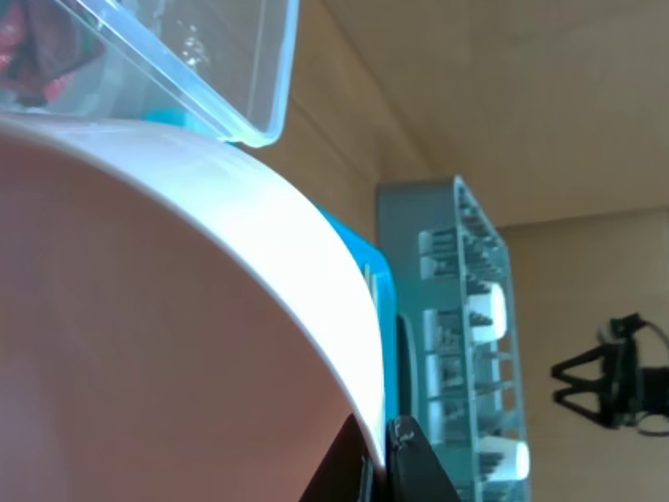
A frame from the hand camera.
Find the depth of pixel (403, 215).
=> About 65.7 cm
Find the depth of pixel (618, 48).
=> About 63.2 cm
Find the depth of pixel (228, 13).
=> About 28.9 cm
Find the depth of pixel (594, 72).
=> About 67.9 cm
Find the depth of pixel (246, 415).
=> About 13.6 cm
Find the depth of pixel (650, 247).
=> About 114.3 cm
